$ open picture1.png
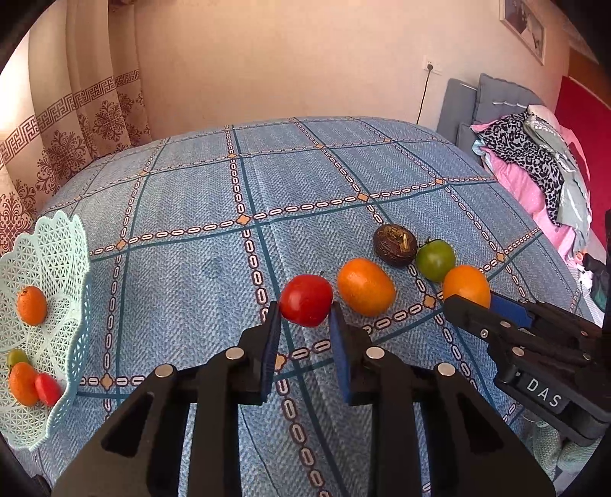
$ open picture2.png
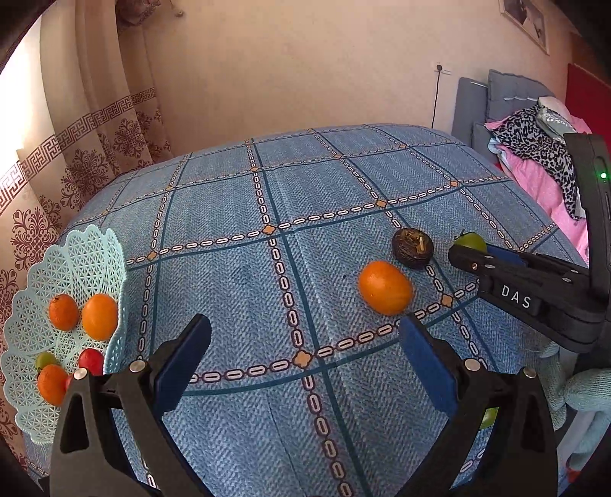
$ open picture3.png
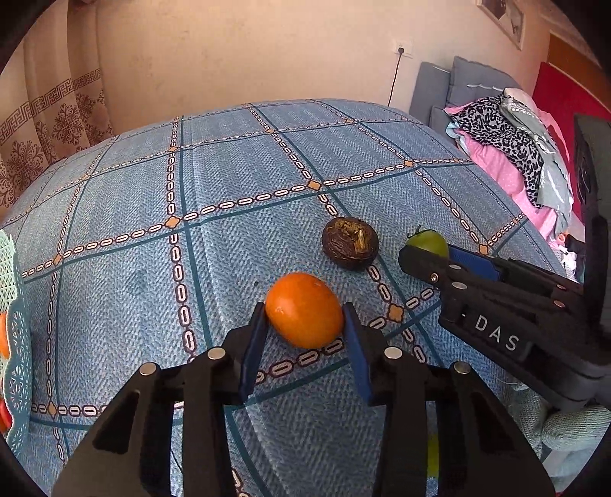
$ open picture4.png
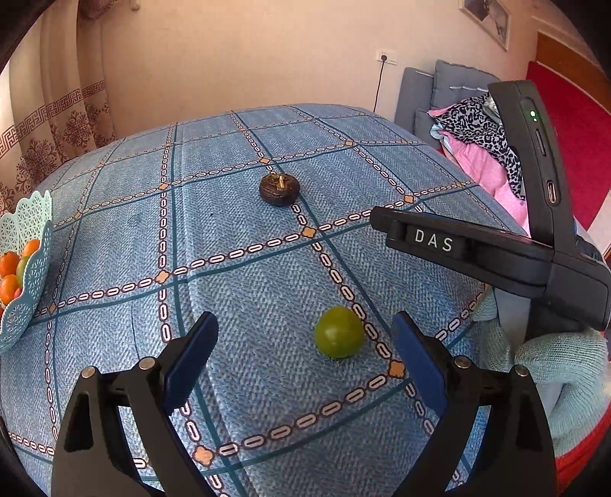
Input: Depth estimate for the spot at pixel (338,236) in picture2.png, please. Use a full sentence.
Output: From the lens, the spot at pixel (338,236) in picture2.png is about 224 mm away.
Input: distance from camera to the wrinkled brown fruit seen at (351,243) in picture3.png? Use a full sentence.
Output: The depth at the wrinkled brown fruit seen at (351,243) in picture3.png is 147 mm.
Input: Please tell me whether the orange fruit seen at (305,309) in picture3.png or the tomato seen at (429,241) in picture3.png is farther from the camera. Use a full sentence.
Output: In terms of distance to the camera, between the orange fruit seen at (305,309) in picture3.png and the tomato seen at (429,241) in picture3.png the larger belongs to the tomato.
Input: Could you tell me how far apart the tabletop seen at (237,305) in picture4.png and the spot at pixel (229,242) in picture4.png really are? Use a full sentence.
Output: The Euclidean distance from the tabletop seen at (237,305) in picture4.png to the spot at pixel (229,242) in picture4.png measures 60 mm.
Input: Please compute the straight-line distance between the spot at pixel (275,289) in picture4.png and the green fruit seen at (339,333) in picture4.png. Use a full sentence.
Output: The vector from the spot at pixel (275,289) in picture4.png to the green fruit seen at (339,333) in picture4.png has a length of 61 mm.
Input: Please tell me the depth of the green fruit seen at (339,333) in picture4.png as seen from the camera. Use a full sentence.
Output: The camera sees the green fruit seen at (339,333) in picture4.png at a depth of 119 mm.
